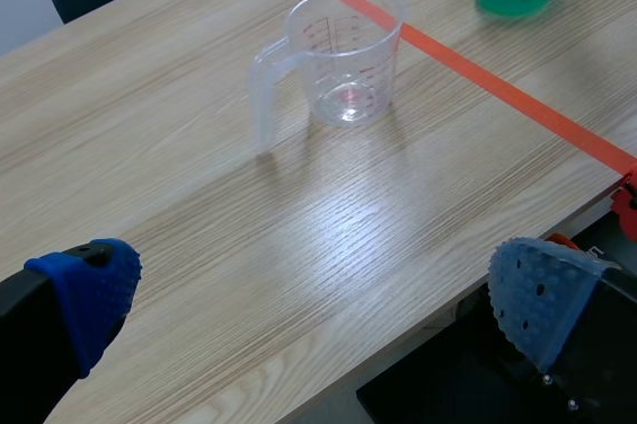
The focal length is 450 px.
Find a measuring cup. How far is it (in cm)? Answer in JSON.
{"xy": [342, 54], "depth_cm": 31.5}
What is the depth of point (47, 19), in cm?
94.7
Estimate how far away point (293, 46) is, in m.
0.35
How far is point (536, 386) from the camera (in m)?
0.45
